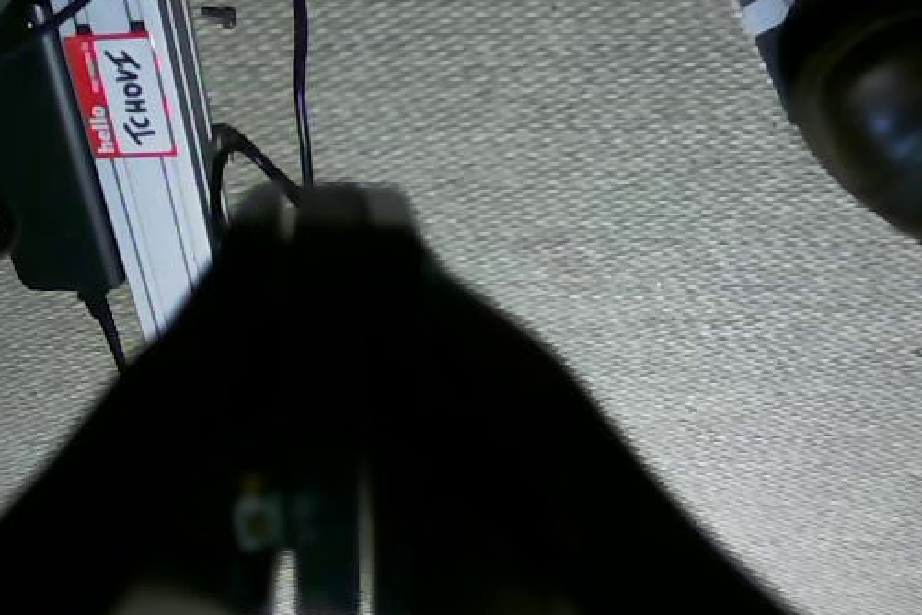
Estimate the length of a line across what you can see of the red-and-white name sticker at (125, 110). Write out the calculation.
Real span ≈ 6.7 cm
Edges: (109, 35), (135, 157)
Span in pixels = √((135 - 109)² + (157 - 35)²) = 125 px
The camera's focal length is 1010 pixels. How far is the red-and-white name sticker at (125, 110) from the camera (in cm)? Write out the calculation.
Distance = focal length · real span / span in pixels = 1010 · 6.7 / 125 = 54.1 cm
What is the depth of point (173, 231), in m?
0.59
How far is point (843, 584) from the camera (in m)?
0.83
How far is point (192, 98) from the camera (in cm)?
57.1
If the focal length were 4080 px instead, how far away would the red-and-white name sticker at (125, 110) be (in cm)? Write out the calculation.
Distance = focal length · real span / span in pixels = 4080 · 6.7 / 125 = 218.7 cm
